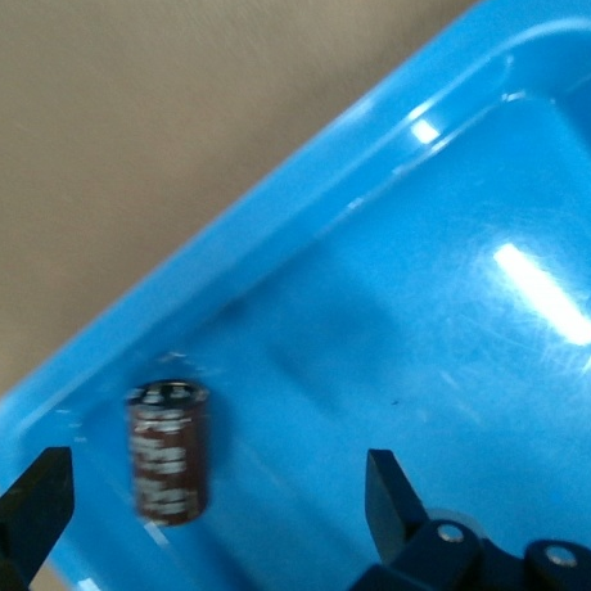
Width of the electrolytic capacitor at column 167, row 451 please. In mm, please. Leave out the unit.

27

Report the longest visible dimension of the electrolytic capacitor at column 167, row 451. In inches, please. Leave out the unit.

2.0

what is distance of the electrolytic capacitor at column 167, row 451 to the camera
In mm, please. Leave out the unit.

169

